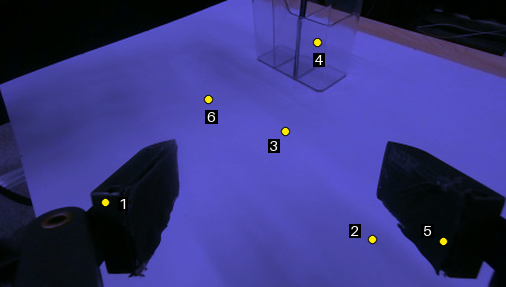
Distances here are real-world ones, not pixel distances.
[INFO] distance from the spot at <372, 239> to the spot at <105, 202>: 19.9 cm
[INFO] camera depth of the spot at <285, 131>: 28.8 cm
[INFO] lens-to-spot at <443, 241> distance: 6.7 cm
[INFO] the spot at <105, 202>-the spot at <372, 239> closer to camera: the spot at <105, 202>
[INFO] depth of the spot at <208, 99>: 33.8 cm
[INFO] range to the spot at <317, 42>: 28.8 cm
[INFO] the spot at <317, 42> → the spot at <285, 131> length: 10.6 cm
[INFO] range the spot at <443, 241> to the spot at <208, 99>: 30.3 cm
